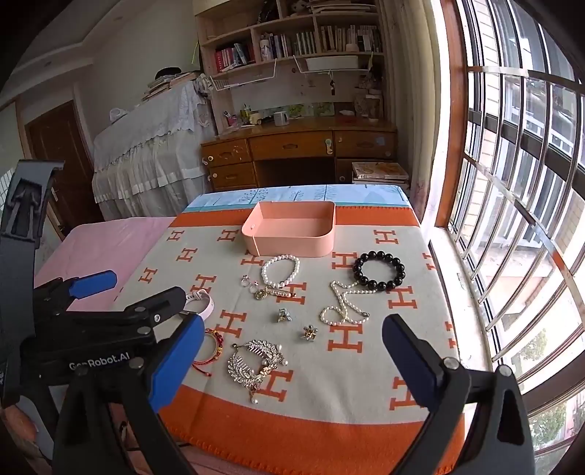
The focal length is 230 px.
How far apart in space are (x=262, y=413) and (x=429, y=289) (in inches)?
12.04

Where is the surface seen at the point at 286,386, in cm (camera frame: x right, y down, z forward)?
(-0.9, 16.6, 24.1)

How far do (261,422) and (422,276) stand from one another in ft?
1.077

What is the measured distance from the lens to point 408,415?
18.3 centimetres

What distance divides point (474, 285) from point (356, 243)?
629 millimetres

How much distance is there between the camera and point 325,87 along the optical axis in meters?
1.288

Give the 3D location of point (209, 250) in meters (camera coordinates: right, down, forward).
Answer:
(-0.187, -0.002, 0.473)

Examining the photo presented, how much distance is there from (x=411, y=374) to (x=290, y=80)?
179.8 cm

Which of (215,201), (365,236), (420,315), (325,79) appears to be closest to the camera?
(420,315)

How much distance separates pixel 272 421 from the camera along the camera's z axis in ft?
0.679

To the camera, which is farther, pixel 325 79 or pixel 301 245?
pixel 325 79

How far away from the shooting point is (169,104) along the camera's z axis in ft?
3.807

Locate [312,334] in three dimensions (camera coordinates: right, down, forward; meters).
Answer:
(0.025, 0.109, 0.282)

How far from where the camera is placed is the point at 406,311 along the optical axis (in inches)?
11.48

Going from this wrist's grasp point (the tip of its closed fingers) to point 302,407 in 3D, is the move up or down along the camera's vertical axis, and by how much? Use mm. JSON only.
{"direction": "down", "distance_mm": 147}

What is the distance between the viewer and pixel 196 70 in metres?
1.083

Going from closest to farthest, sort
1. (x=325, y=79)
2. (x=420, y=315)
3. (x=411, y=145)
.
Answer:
1. (x=420, y=315)
2. (x=411, y=145)
3. (x=325, y=79)

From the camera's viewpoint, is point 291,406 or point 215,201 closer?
point 291,406

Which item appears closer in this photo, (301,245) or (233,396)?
(233,396)

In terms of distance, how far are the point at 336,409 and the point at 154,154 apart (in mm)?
1717

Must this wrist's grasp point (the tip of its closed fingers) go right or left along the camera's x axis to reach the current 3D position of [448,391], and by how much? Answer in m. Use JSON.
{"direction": "right", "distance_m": 0.050}

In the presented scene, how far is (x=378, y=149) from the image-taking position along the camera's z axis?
1.049 m

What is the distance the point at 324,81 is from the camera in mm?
1256

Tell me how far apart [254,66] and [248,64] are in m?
0.103

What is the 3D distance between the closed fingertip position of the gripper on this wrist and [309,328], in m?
0.170

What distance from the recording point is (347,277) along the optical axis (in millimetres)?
362

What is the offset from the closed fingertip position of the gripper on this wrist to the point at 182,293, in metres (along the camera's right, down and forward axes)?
(-0.081, -0.007, 0.016)
